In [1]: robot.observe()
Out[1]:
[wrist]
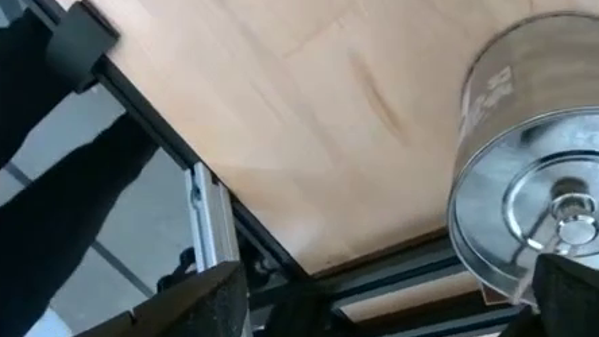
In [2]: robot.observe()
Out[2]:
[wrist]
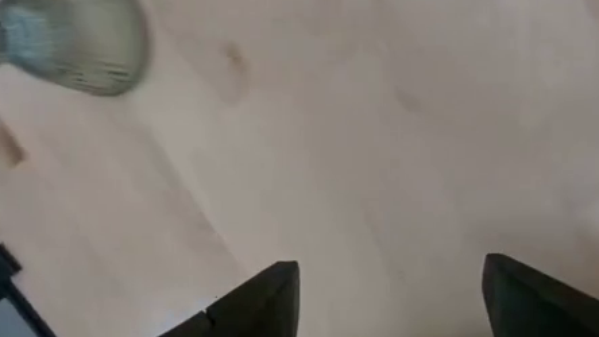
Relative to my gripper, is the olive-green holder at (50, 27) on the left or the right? left
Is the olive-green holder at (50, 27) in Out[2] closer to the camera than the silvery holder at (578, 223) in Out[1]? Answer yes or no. no
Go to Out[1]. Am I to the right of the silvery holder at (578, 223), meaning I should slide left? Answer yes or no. no
